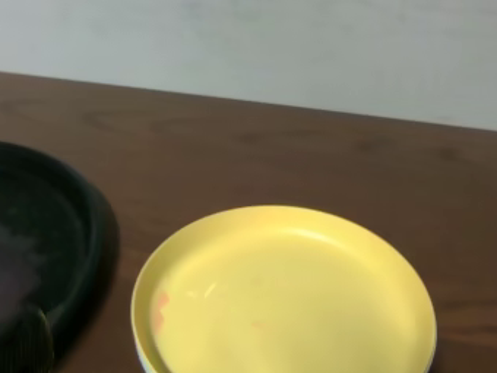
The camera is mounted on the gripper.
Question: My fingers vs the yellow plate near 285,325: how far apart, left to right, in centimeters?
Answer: 0.9cm right, more or less.

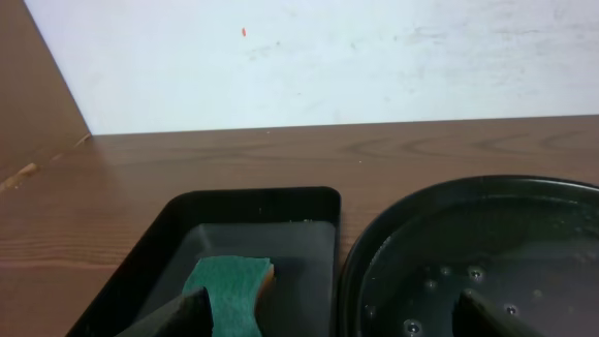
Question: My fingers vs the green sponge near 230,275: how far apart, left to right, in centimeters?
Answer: 8.4cm left, more or less.

